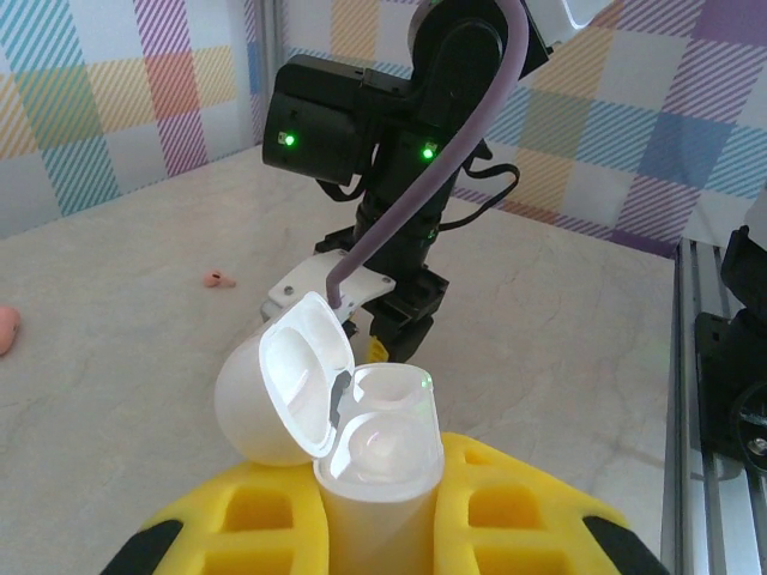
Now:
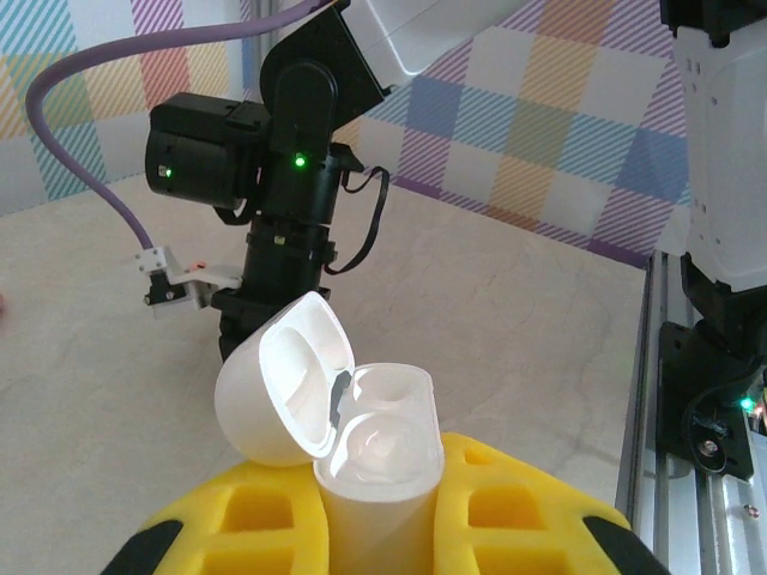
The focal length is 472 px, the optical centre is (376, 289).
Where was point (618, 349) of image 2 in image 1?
[652, 343]
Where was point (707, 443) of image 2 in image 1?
[758, 441]
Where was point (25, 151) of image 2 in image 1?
[37, 167]
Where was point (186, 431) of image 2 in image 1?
[208, 447]
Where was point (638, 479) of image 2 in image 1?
[684, 482]
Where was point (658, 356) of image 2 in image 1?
[695, 349]
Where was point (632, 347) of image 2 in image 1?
[666, 341]
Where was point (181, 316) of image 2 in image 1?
[197, 328]
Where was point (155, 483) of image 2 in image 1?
hidden
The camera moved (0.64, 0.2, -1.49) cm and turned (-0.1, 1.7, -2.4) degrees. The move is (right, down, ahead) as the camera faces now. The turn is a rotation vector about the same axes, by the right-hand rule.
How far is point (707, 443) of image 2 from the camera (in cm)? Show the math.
Same point in image 1: (758, 441)
Lens distortion: small
Without the rotation = (758, 441) rotated by (0.1, -1.7, 2.4) degrees = (729, 452)
Shift in x = 729 − 707 = 22 px
Pixels from centre = 729 − 376 = 353 px
Depth = (focal length × move right − pixels from centre × move ahead) ÷ shift = (472 × 0.64 − 353 × (-1.49)) ÷ 22 = (302.08 − (-525.97)) ÷ 22 = 828.05 ÷ 22 = 37.6 cm
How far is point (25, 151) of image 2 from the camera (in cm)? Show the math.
Same point in image 1: (37, 167)
Lens distortion: small
Without the rotation = (37, 167) rotated by (0.1, -1.7, 2.4) degrees = (21, 149)
Shift in x = 21 − 25 = -4 px, too small to triangulate
Depth by eye ≈ 57.6 cm
